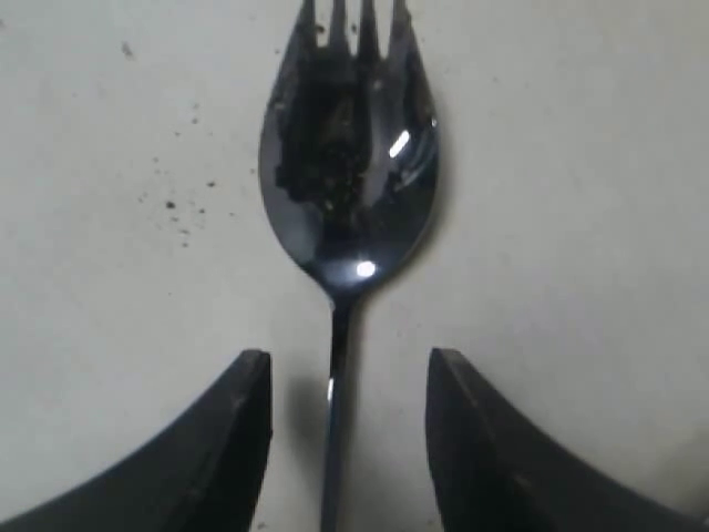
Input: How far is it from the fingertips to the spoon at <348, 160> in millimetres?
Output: 50 millimetres
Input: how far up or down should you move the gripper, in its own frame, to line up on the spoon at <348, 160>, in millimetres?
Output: 48 millimetres up
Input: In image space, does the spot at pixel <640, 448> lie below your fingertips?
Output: yes
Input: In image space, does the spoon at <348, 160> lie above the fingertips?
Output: yes
